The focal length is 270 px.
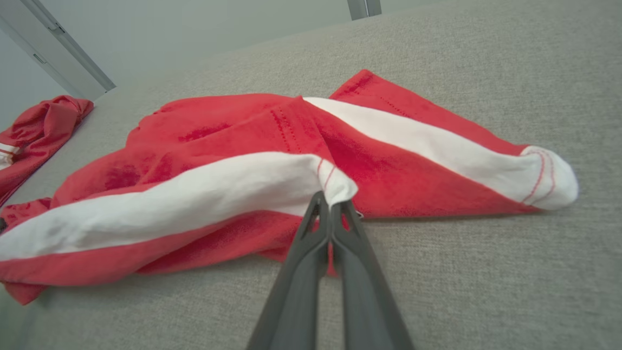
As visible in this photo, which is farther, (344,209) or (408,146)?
(408,146)

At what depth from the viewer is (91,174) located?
0.164 m

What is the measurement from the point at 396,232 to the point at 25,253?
8.40 inches

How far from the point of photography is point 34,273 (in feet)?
0.508

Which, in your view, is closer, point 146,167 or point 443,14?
point 146,167

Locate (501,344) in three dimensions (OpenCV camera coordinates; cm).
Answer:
(7.0, 6.2, 9.3)

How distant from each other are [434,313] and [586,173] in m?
0.097

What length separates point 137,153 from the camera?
16.4 centimetres

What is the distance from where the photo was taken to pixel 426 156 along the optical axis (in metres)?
0.123

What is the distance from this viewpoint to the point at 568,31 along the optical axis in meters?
0.182

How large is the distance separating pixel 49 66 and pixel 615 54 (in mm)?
1318

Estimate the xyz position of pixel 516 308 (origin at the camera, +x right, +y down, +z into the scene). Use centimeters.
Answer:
(7.9, 5.1, 9.7)

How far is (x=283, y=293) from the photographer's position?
62 mm

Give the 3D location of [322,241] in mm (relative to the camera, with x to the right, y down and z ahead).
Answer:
(3, 19, 77)

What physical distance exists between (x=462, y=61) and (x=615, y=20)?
0.377 feet

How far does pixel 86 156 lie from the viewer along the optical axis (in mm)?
329

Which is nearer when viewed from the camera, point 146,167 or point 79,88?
point 146,167

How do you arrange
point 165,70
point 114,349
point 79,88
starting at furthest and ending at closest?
point 79,88, point 165,70, point 114,349

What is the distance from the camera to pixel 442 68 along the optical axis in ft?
0.649

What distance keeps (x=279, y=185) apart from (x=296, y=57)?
0.232m

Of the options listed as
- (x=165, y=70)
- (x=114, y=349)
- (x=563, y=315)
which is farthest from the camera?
(x=165, y=70)

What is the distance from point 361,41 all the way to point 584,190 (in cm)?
23.0

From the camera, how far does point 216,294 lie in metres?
0.149
